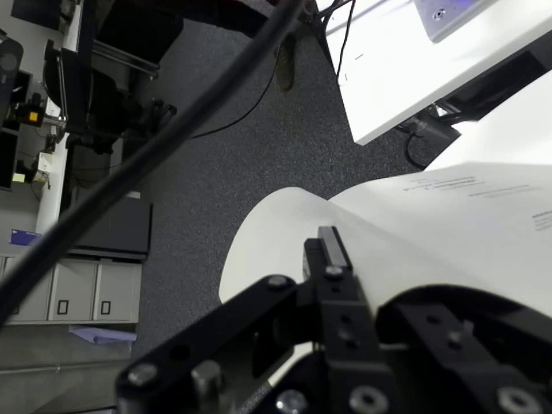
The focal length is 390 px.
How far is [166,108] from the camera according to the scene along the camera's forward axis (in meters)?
3.168

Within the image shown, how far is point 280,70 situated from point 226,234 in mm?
967

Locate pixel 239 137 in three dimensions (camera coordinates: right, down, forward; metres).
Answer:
(-0.221, -0.419, 2.353)

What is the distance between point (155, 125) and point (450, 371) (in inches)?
133.43

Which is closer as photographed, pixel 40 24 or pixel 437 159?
pixel 437 159

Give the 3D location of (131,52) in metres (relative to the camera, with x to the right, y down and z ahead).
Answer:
(-1.310, -1.403, 3.503)

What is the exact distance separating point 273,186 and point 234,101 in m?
0.735

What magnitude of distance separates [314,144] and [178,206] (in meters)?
1.367

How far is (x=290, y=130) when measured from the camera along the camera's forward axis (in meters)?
1.999

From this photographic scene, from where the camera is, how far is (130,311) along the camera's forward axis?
10.117 ft

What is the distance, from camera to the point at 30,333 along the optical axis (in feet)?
8.823

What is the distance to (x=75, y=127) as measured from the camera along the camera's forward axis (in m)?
0.543

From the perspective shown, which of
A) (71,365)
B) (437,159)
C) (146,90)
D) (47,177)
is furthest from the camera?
(146,90)

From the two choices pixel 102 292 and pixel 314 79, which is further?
pixel 102 292

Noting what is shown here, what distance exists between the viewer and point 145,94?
146.79 inches

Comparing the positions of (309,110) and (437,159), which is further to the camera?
(309,110)

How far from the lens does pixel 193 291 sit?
2.505 meters

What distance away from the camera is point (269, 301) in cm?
10.9

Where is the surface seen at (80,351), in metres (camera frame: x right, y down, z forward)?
(-1.461, 1.083, 2.881)

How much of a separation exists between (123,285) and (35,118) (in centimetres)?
281.1

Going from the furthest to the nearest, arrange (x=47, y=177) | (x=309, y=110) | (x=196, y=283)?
(x=47, y=177)
(x=196, y=283)
(x=309, y=110)

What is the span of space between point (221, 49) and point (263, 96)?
740mm

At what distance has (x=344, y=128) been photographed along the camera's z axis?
1.718 meters
